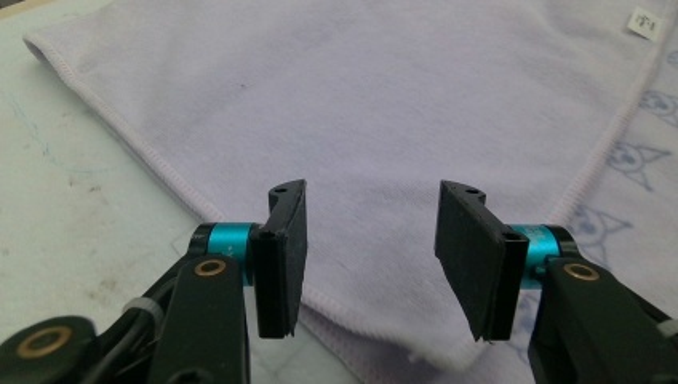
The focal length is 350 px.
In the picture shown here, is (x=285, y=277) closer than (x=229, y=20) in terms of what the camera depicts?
Yes

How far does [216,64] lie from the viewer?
221mm

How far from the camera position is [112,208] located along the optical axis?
0.522 feet

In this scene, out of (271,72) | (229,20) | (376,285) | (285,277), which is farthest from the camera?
(229,20)

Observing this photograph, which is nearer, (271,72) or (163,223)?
(163,223)

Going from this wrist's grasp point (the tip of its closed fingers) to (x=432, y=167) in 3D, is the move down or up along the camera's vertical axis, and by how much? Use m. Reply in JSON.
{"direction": "up", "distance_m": 0.020}

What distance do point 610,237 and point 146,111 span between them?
9.45 inches

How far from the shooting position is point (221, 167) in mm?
172

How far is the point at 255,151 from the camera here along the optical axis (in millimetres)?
178

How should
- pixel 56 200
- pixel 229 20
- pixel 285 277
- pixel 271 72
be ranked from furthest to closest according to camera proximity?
1. pixel 229 20
2. pixel 271 72
3. pixel 56 200
4. pixel 285 277

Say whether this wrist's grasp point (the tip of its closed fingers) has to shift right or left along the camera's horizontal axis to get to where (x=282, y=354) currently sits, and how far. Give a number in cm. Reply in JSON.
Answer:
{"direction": "left", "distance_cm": 3.0}

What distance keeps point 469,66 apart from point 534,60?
4.3 cm

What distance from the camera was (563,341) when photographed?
2.37 inches

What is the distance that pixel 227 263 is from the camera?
0.07m

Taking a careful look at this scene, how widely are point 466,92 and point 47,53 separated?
0.27 metres

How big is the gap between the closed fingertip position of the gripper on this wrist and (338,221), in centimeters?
4.2

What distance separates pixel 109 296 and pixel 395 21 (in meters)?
0.24

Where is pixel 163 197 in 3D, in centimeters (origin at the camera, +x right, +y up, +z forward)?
(-8.2, -0.3, 16.2)

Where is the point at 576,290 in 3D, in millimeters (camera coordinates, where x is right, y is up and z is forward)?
(43, -18, 63)

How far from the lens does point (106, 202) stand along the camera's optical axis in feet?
0.53

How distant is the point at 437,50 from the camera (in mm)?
226

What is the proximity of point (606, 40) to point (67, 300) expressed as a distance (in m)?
0.33

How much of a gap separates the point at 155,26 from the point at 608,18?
325 millimetres

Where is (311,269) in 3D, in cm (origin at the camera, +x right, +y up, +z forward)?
(-1.1, -3.1, 14.1)

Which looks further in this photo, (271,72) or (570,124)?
(271,72)

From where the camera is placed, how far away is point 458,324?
0.419 feet

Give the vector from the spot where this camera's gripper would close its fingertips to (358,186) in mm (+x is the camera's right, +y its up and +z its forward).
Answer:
(0, 10, 51)
